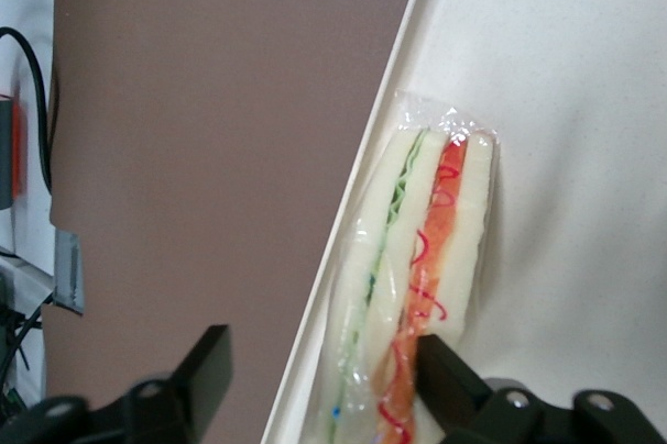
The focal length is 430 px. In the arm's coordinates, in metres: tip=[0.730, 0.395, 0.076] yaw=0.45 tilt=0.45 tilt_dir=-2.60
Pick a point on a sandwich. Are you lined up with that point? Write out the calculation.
Sandwich: pixel (413, 278)
Going straight down, the gripper lands at: (330, 336)
Error right in the image ≈ 0.027 m
Error up in the image ≈ 0.021 m
Image right, in the arm's axes = (cos(yaw), sin(yaw)) = (cos(0.45), sin(0.45)) = (0.900, 0.435)
Image up, in the arm's axes = (-sin(yaw), cos(yaw)) = (-0.435, 0.900)
Move = error right × image right + error up × image up = 0.027 × (0.900, 0.435) + 0.021 × (-0.435, 0.900) = (0.015, 0.031) m
Target = tip + move = (0.730, 0.395) + (0.015, 0.031) = (0.745, 0.426) m
Length of the move = √(0.015² + 0.031²) = 0.034 m
Lined up (within 0.02 m)? 0.034 ≥ 0.02, so no
